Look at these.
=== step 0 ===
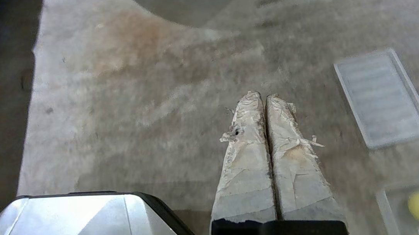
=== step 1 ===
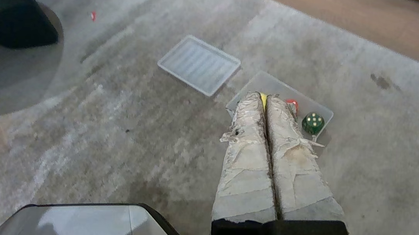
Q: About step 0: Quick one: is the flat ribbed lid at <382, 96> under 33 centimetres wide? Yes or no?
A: Yes.
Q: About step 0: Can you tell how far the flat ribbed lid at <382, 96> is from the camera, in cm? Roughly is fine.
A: ~69 centimetres.
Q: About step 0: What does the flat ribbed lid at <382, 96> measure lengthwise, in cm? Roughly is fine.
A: ~27 centimetres.
